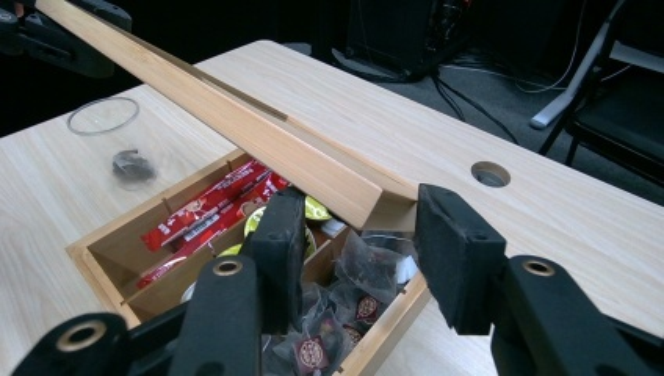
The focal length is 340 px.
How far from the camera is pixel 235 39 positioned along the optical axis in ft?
4.646

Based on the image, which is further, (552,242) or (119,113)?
(119,113)

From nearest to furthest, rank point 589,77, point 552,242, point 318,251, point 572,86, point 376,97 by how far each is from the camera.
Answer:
point 318,251
point 552,242
point 376,97
point 589,77
point 572,86

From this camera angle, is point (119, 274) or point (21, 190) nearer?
point (119, 274)

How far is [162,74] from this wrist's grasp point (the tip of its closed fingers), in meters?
0.090

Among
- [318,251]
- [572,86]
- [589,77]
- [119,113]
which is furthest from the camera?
[572,86]

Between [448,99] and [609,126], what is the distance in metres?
0.930

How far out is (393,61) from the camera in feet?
6.097

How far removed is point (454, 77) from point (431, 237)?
2071 mm

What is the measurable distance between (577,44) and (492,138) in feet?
5.544

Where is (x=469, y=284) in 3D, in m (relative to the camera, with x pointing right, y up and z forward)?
(0.029, -0.021, 0.072)

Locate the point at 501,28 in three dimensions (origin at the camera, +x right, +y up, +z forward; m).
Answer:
(0.860, 0.800, 1.704)

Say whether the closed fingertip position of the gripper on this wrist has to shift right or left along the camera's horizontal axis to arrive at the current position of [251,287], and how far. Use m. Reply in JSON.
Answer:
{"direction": "left", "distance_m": 0.023}

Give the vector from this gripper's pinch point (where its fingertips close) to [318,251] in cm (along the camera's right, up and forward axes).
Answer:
(-1.9, -4.3, 15.4)

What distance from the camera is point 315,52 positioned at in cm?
178.6

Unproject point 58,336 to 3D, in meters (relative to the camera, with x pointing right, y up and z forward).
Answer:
(-0.043, -0.023, 0.053)

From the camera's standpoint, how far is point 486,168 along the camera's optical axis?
1.494 ft

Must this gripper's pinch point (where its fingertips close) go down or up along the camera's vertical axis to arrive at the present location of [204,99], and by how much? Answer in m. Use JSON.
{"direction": "up", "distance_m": 0.035}

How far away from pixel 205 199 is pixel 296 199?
0.758 feet

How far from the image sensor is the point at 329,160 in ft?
0.285

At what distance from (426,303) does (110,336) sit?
298mm

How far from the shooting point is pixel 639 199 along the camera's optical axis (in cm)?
41.6

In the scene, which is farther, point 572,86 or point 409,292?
point 572,86

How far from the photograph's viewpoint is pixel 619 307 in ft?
1.039

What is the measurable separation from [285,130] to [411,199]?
0.133 feet

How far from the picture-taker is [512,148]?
0.485 metres

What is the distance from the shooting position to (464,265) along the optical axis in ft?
0.233
